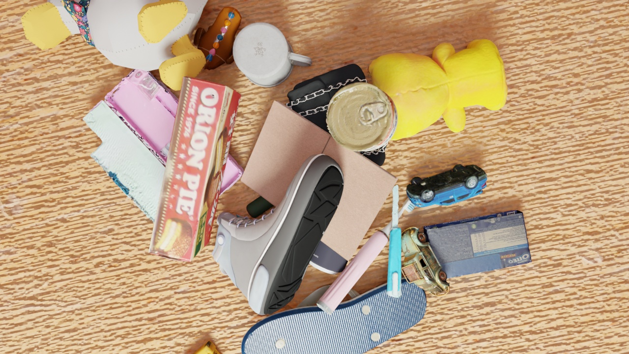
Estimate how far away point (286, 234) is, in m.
0.59
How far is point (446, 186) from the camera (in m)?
0.66
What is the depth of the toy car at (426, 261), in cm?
67.8
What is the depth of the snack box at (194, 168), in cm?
62.7
